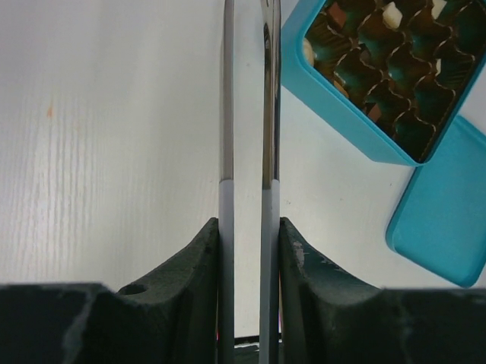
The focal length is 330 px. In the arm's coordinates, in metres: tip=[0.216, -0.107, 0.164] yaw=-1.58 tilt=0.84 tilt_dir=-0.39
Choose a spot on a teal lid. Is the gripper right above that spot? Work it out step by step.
Teal lid: at (462, 189)
Going straight down, the gripper lands at: (186, 185)
Offset right in the image ~ 0.356 m
Offset up in the image ~ -0.026 m
Image right, in the arm's axes = (cos(yaw), sin(yaw)) = (cos(-1.58), sin(-1.58)) = (-0.009, -1.000)
Image up, in the arm's axes = (-sin(yaw), cos(yaw)) = (1.000, -0.009)
Move = offset right * image right + offset up * image up = 0.356 * (-0.009, -1.000) + (-0.026) * (1.000, -0.009) = (-0.029, -0.356) m
New position = tip + move = (0.216, -0.107) + (-0.029, -0.356) = (0.187, -0.463) m
Distance to move = sqrt((-0.029)**2 + (-0.356)**2) = 0.357 m
Lined up (within 0.02 m)? 0.357 >= 0.02, so no
